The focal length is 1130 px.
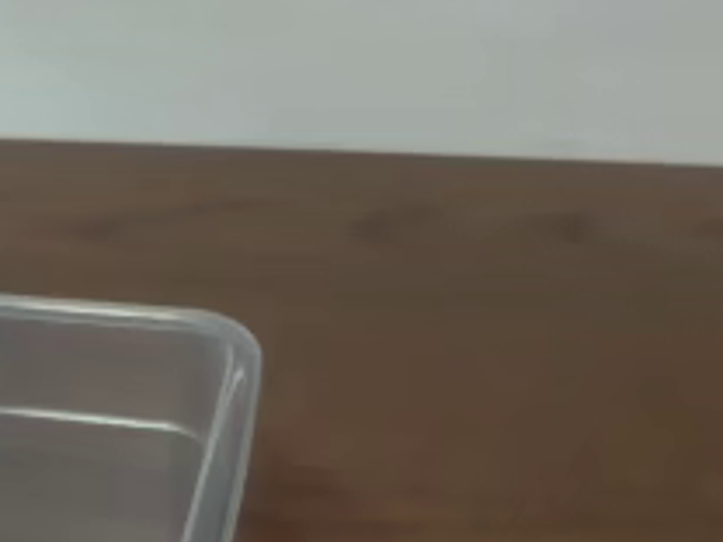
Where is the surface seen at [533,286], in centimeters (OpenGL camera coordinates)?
(7.2, -0.7, -50.0)

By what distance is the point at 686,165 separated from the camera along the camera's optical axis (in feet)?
2.020

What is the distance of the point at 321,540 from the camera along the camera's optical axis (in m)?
0.354

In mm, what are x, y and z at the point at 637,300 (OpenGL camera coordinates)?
(114, -13, -493)

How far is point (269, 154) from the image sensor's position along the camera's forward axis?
0.606 meters

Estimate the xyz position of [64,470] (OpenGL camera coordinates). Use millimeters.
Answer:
(-81, -54, -297)

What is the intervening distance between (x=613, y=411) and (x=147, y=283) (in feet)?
0.648

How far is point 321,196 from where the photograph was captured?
56.3cm

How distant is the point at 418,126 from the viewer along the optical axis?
0.597m

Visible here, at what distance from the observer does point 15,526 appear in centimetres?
30.9

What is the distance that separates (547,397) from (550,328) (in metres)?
0.050

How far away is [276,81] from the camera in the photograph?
22.95 inches

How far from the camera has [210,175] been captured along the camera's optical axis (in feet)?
1.891

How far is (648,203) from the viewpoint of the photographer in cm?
57.8

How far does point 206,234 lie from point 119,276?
2.16 inches
